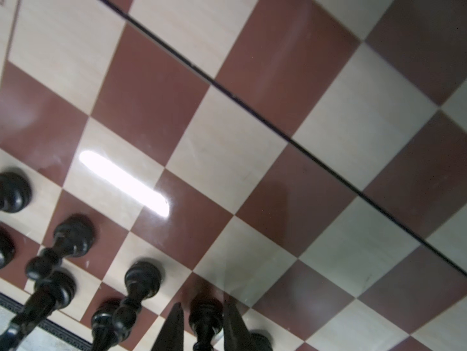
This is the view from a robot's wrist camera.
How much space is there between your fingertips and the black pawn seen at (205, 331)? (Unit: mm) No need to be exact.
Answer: 6 millimeters.
